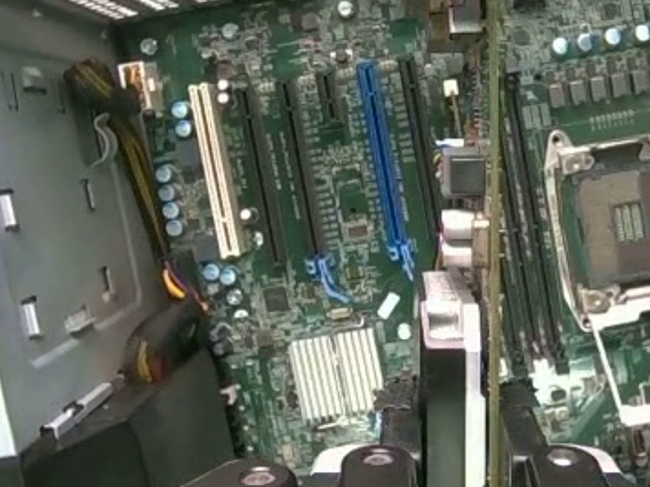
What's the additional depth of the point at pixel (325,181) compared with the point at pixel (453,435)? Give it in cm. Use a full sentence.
Subtracting the depth of the point at pixel (453,435) from that of the point at pixel (325,181) gives 23.0cm.
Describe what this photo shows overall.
The photo looks into an open computer case with green circuit boards inside, carrying long expansion slots, small round capacitors and a finned metal heatsink. Bundled cables run along the left by a grey metal panel, and a metal-framed processor socket is on the right. Dark gripper parts with round screw heads show along the bottom edge.
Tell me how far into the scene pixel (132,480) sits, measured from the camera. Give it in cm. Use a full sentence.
The depth of pixel (132,480) is 27.3cm.
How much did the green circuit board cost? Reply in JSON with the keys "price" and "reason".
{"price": null, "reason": "The photo doesn't show what the circuit board cost."}
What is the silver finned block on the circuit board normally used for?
Carrying heat away from a chip.
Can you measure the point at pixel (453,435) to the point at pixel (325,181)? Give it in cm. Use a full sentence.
From the point at pixel (453,435) to the point at pixel (325,181) it is 24.0cm.
